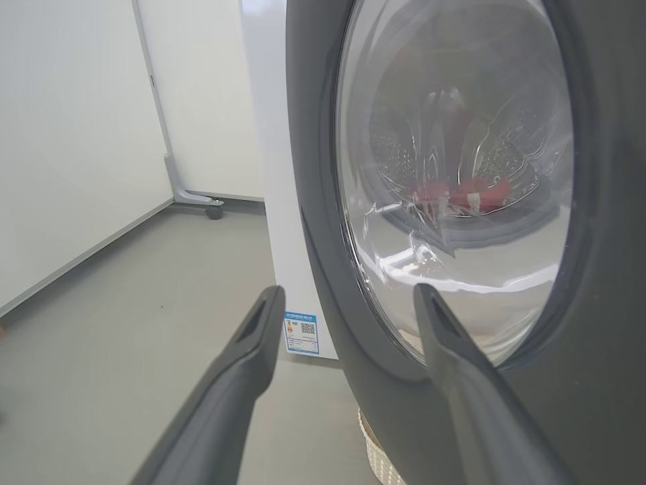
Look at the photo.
Q1. How much further from the camera does the spot at [198, 32] appear to be than the spot at [148, 387], in meters?
A1. 0.29 m

Q2. How much further from the camera does the spot at [54, 188] appear to be than the spot at [42, 382], in meters?
A2. 0.19 m

Q3. How much further from the camera does the spot at [112, 181] appear to be than the spot at [73, 128], in meters?
A3. 0.14 m

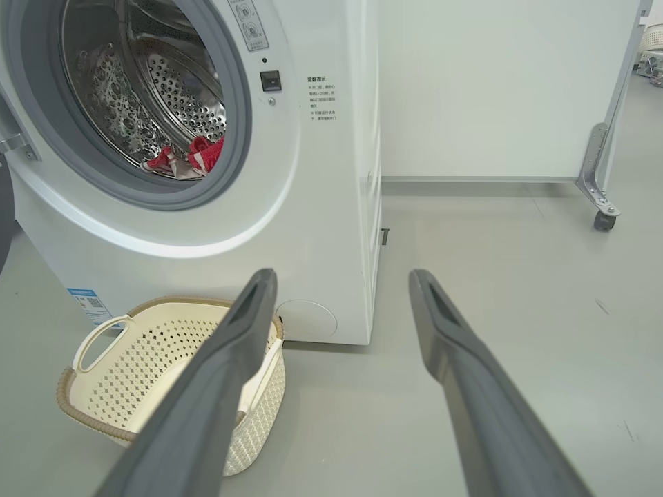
Q4. How much further from the camera does the spot at [661, 188] appear to be than the spot at [533, 296], in meters?
A4. 0.29 m

Q5. How much further from the camera does the spot at [48, 215] appear to be than the spot at [61, 400], in meters?
A5. 0.11 m

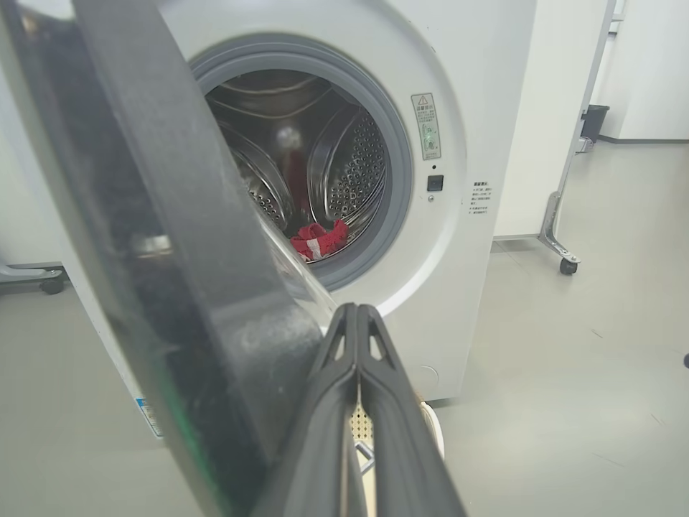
Q6. How much further from the camera does the spot at [348, 240] appear to be than the spot at [384, 49], in meters?
A6. 0.18 m

Q7. How much further from the camera does the spot at [466, 412] appear to be than the spot at [199, 65], in meters?
A7. 0.32 m

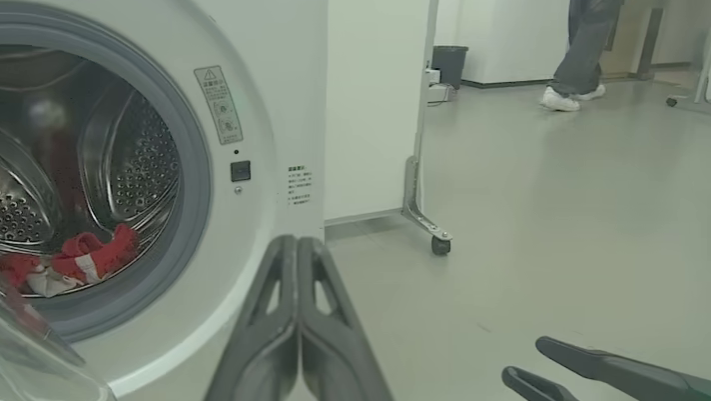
Q8. How much further from the camera does the spot at [468, 48] appear to be than the spot at [668, 210], in meters?
A8. 1.50 m

Q9. How much further from the camera does the spot at [483, 125] appear to be than the spot at [345, 137], in meters?
A9. 1.34 m

